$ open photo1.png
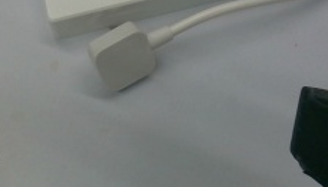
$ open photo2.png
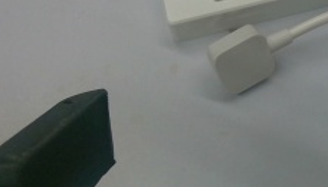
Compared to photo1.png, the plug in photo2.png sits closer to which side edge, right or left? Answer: right
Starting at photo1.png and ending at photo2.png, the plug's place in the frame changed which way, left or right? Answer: right
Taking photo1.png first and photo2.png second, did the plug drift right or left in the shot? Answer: right
